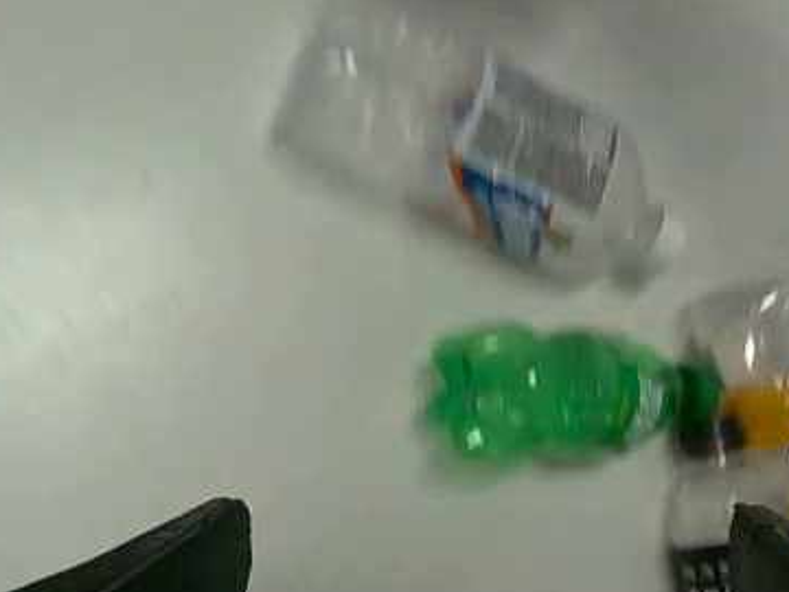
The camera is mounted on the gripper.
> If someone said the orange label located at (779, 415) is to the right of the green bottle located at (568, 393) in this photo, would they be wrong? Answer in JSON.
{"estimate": "no"}
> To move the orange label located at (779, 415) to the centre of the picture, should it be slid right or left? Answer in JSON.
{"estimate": "left"}
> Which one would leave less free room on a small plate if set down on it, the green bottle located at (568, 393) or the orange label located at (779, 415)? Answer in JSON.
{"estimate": "the green bottle"}
